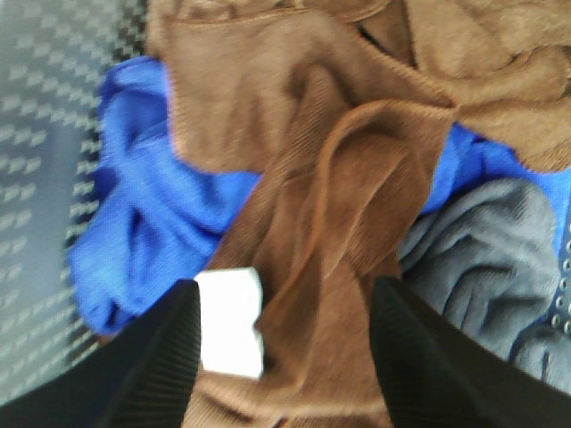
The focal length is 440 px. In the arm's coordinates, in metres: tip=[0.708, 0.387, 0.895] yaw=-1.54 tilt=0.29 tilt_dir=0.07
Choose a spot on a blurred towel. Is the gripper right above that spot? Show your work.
Blurred towel: at (330, 251)
Going straight down, the gripper lands at: (282, 274)
Offset right in the picture ≈ 0.018 m
Offset up in the picture ≈ 0.006 m
Picture right, in the arm's axes = (cos(yaw), sin(yaw)) = (cos(-1.54), sin(-1.54)) = (0.031, -1.000)
Picture up, in the arm's axes = (-sin(yaw), cos(yaw)) = (1.000, 0.031)
Move = offset right × picture right + offset up × picture up = 0.018 × (0.031, -1.000) + 0.006 × (1.000, 0.031) = (0.007, -0.018) m
New position = tip + move = (0.708, 0.387) + (0.007, -0.018) = (0.715, 0.369) m
Distance to move = √(0.007² + (-0.018)²) = 0.019 m
Lined up (within 0.02 m)? 0.019 < 0.02, so yes
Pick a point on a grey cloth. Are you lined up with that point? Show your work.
Grey cloth: at (486, 251)
Going straight down, the gripper lands at: (282, 274)
Offset right in the picture ≈ 0.101 m
Offset up in the picture ≈ -0.001 m
Picture right, in the arm's axes = (cos(yaw), sin(yaw)) = (cos(-1.54), sin(-1.54)) = (0.031, -1.000)
Picture up, in the arm's axes = (-sin(yaw), cos(yaw)) = (1.000, 0.031)
Move = offset right × picture right + offset up × picture up = 0.101 × (0.031, -1.000) + (-0.001) × (1.000, 0.031) = (0.002, -0.101) m
New position = tip + move = (0.708, 0.387) + (0.002, -0.101) = (0.710, 0.286) m
Distance to move = √(0.002² + (-0.101)²) = 0.101 m
Lined up (within 0.02 m)? 0.101 ≥ 0.02, so no
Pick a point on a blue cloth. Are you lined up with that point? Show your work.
Blue cloth: at (144, 232)
Going straight down, the gripper lands at: (282, 274)
Offset right in the picture ≈ -0.067 m
Offset up in the picture ≈ 0.005 m
Picture right, in the arm's axes = (cos(yaw), sin(yaw)) = (cos(-1.54), sin(-1.54)) = (0.031, -1.000)
Picture up, in the arm's axes = (-sin(yaw), cos(yaw)) = (1.000, 0.031)
Move = offset right × picture right + offset up × picture up = -0.067 × (0.031, -1.000) + 0.005 × (1.000, 0.031) = (0.003, 0.067) m
New position = tip + move = (0.708, 0.387) + (0.003, 0.067) = (0.711, 0.454) m
Distance to move = √(0.003² + 0.067²) = 0.067 m
Lined up (within 0.02 m)? 0.067 ≥ 0.02, so no
